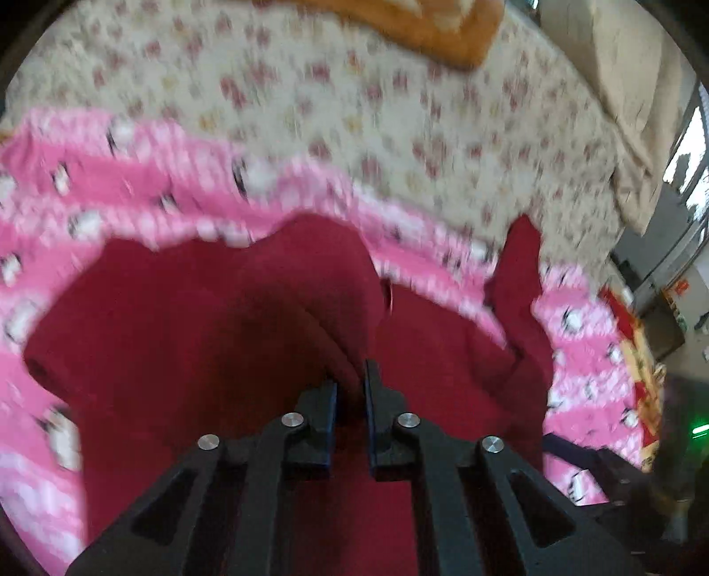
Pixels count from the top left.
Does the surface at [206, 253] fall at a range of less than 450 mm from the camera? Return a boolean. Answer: True
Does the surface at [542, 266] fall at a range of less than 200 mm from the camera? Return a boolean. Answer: False
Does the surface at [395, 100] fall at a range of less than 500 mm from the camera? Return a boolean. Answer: True
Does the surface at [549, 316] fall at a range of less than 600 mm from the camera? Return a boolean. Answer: True
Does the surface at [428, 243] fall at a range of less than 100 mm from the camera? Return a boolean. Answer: False
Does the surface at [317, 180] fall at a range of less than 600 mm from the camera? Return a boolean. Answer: True
